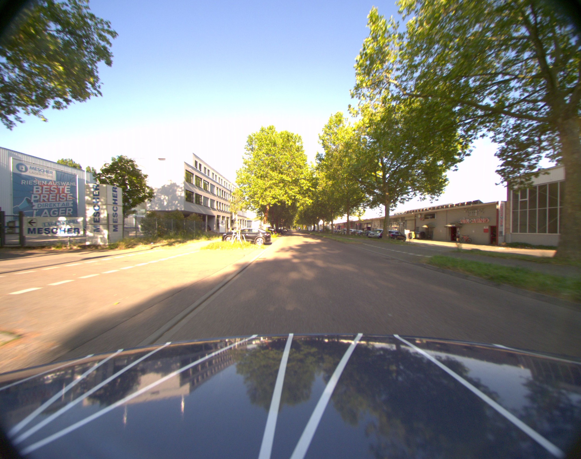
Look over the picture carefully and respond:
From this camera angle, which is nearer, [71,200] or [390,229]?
[390,229]

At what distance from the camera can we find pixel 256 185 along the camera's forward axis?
2692 centimetres

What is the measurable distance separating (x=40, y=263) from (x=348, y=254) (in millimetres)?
14403

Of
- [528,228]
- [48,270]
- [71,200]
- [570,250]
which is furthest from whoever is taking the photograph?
[71,200]

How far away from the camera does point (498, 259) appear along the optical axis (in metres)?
6.68

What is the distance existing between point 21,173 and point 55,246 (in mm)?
30111

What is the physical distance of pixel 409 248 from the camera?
1172cm

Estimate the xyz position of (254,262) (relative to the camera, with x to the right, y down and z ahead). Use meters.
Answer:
(-1.92, 1.57, 10.47)

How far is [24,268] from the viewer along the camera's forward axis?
8.04m

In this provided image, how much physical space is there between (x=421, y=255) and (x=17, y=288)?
45.7ft

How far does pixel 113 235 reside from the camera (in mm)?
14767

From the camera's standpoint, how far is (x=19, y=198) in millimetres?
29999

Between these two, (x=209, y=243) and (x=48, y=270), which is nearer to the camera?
(x=48, y=270)

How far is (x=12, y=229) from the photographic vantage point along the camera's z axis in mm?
13179

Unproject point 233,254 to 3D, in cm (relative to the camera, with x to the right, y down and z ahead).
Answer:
(-375, 149, 1322)

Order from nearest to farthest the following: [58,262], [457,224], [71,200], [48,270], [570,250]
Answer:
[570,250] → [48,270] → [58,262] → [457,224] → [71,200]

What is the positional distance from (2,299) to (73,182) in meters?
48.1

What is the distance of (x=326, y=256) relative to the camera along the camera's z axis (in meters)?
9.57

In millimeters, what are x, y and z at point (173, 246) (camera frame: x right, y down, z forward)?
(-9364, 1155, 16195)

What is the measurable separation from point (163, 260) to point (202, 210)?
31990mm

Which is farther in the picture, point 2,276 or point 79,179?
point 79,179

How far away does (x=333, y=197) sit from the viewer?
4035 cm

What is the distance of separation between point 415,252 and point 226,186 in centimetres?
5498
